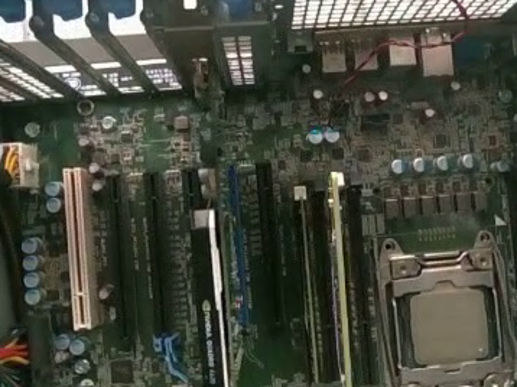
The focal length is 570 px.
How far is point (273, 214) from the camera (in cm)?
31.9
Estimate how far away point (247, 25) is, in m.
0.22
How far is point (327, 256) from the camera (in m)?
0.32
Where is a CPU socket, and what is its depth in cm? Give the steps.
Pixel: (449, 335)
Edge pixels: (382, 331), (511, 315)
Apparent size = sqrt((511 - 382)^2 + (331 - 315)^2) = 130 px
Real size ≈ 7.5 cm
Depth = focal length * real size / apparent size = 570 * 7.5 / 130 = 32.9 cm
